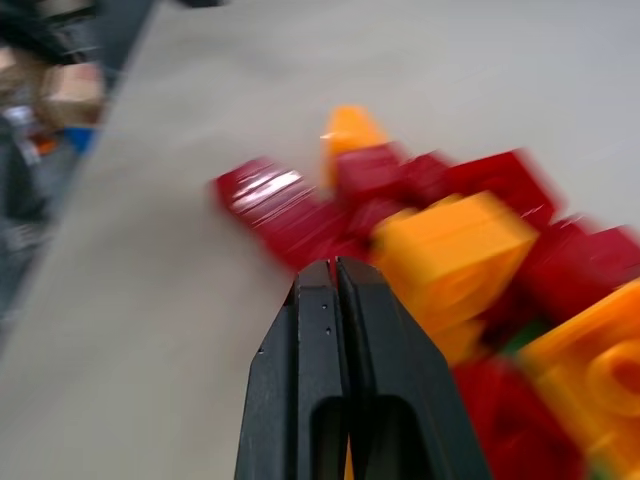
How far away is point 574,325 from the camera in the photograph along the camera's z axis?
0.105 m

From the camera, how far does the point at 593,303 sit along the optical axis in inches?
4.46

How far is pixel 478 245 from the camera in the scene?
0.111m

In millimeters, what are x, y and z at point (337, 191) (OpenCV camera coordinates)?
(10, -20, 166)

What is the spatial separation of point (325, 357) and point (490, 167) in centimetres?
12.8

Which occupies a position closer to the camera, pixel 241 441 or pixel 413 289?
pixel 241 441

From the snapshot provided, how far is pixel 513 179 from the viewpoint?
0.505 feet

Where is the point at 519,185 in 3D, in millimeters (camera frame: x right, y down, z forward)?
(80, -21, 152)

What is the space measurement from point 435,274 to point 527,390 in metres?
0.043

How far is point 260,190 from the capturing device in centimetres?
17.2

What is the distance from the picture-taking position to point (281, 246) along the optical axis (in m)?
0.149

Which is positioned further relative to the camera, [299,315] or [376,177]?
[376,177]

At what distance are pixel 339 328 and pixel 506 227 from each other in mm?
74

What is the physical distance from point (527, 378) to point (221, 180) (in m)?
0.139

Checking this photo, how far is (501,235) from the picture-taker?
11.5cm

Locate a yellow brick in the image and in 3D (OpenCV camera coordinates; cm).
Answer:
(455, 253), at (3.9, 0.4, 10.8)

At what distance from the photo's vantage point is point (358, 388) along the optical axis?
62 millimetres

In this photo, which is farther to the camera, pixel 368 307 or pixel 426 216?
pixel 426 216
